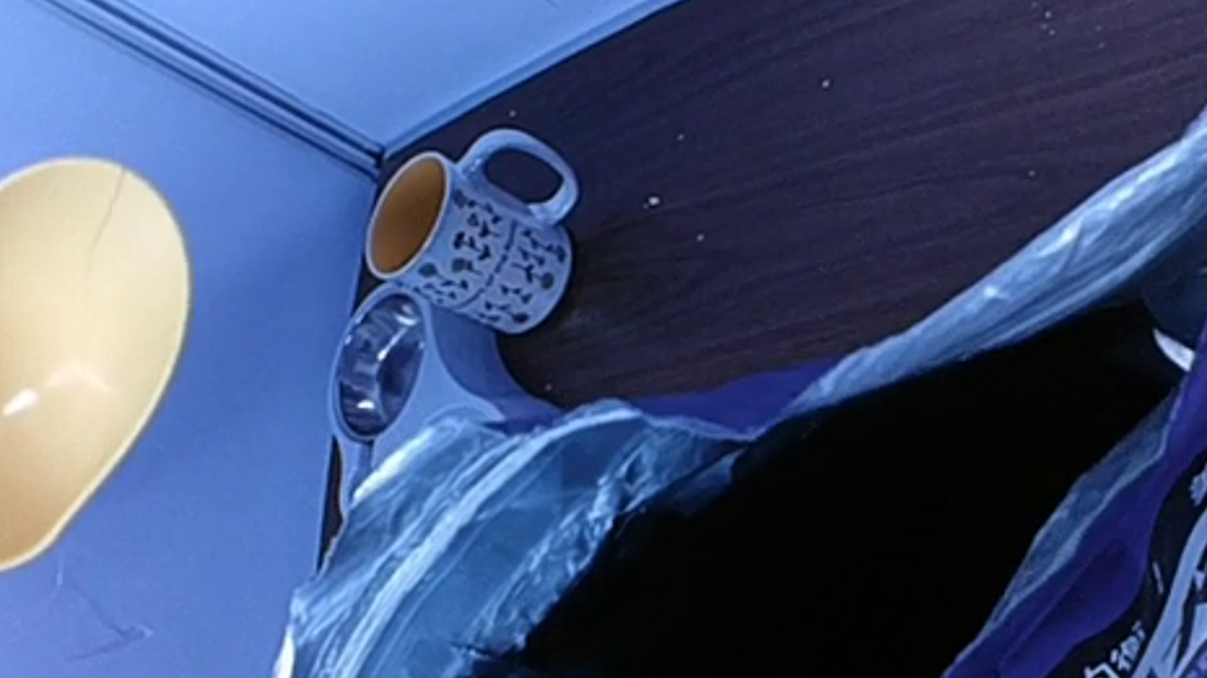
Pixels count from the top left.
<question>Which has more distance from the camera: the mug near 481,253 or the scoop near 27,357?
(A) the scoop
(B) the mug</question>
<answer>B</answer>
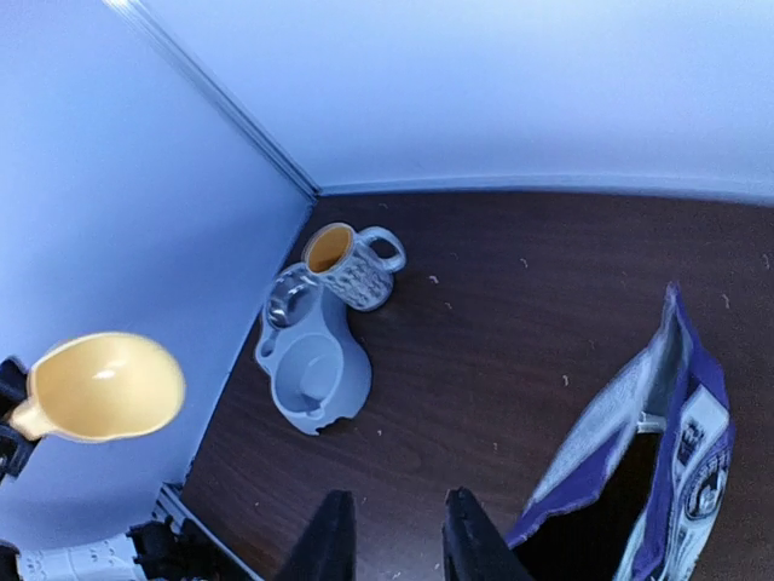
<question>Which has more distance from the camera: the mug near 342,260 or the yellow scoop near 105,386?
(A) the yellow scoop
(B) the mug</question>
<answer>B</answer>
